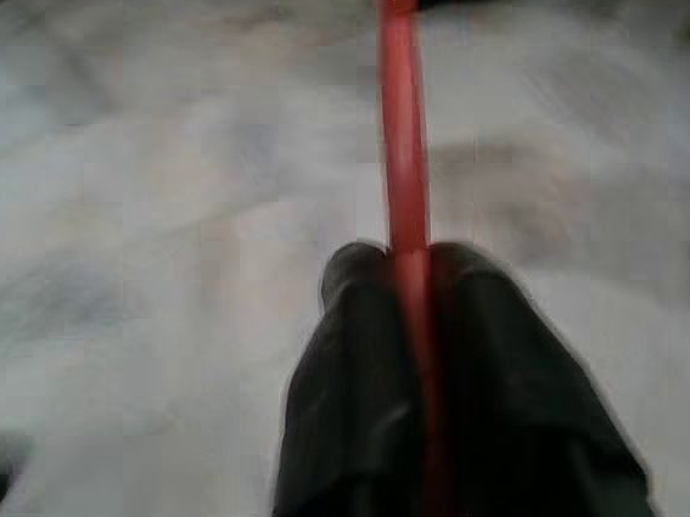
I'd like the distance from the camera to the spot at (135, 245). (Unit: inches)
Its depth is about 33.7 inches.
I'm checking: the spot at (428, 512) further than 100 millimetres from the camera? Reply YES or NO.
NO.
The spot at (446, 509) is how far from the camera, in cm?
About 6.8 centimetres from the camera.
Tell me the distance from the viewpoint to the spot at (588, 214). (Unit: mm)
Its depth is about 1010 millimetres.
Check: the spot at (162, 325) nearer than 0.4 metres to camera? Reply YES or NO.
NO.
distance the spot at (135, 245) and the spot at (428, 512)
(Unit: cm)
Roughly 87.3 centimetres in a straight line.
